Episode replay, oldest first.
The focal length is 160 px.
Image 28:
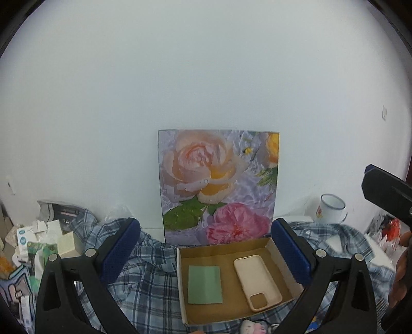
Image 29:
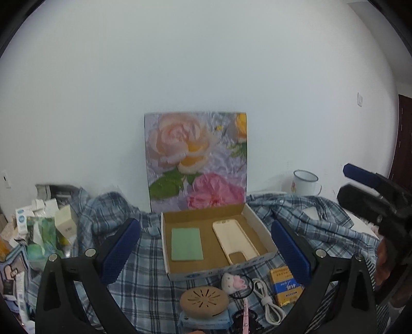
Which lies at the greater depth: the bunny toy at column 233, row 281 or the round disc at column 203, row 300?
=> It would be the bunny toy.
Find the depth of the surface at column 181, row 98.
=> That's 40.7 centimeters.
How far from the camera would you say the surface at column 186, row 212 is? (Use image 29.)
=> It's about 40.1 centimeters away.
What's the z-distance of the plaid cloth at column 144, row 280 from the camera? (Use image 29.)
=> The depth is 24.7 centimeters.
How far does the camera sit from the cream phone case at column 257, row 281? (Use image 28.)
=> 27.5 centimeters or so.
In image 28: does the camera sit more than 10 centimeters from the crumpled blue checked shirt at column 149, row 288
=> Yes.
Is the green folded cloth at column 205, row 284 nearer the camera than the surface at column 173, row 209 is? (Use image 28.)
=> Yes.
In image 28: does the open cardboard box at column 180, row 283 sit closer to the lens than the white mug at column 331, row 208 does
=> Yes.
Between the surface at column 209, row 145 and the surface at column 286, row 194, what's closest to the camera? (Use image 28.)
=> The surface at column 209, row 145, by the look of it.
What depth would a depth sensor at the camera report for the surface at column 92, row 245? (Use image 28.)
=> Close to 27.2 centimeters.
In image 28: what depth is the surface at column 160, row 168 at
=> Roughly 35.4 centimeters from the viewpoint.
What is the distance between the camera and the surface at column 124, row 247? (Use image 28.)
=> Looks like 8.3 centimeters.
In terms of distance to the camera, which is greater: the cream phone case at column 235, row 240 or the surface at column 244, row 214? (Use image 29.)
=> I'd go with the surface at column 244, row 214.
